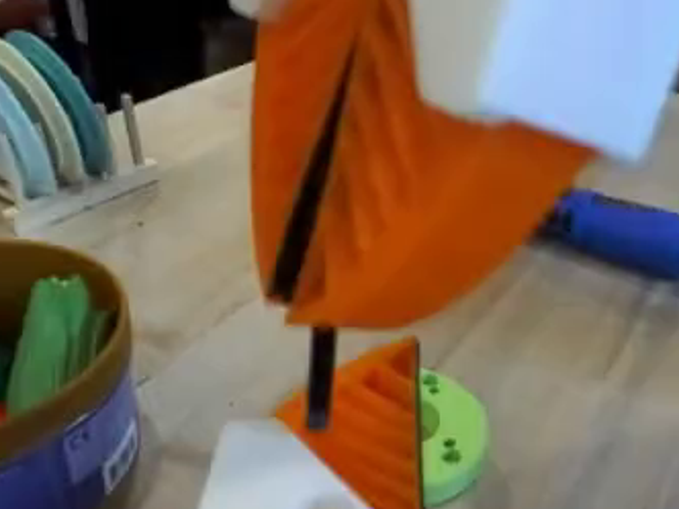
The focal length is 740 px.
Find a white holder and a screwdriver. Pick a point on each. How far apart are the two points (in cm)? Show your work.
White holder: at (29, 213), depth ≈ 54.1 cm
Screwdriver: at (635, 236), depth ≈ 53.4 cm
Difference in the image plane ≈ 43.8 cm
Depth difference = 54.1 - 53.4 = 0.7 cm
Straight-line distance = √(difference in the image plane² + depth difference²) = √(43.8² + 0.7²) = 43.8 cm
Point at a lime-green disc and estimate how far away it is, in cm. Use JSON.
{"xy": [453, 413], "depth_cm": 38.8}
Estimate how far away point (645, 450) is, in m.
0.407
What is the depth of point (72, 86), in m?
0.530
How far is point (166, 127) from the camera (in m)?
0.710
